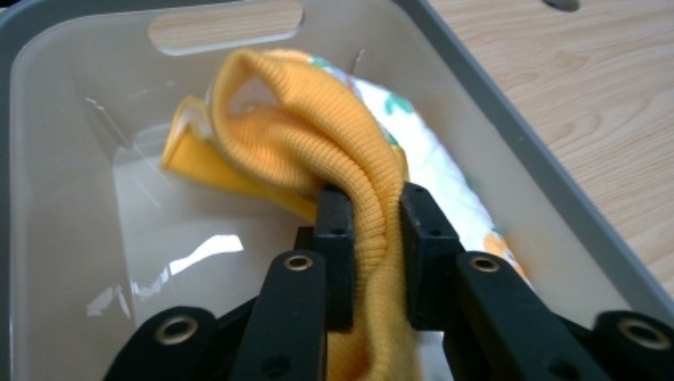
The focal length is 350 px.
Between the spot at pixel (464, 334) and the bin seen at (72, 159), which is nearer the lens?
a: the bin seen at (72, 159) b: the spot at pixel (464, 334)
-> b
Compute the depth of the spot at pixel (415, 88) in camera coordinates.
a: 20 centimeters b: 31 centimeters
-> a
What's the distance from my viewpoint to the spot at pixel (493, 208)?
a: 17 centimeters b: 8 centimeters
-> a
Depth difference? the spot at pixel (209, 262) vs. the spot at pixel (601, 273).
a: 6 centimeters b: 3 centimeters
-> a
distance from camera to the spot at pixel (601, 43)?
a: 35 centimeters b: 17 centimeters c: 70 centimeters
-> a
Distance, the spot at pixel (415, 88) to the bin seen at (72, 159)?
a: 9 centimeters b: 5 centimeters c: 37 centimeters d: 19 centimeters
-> d
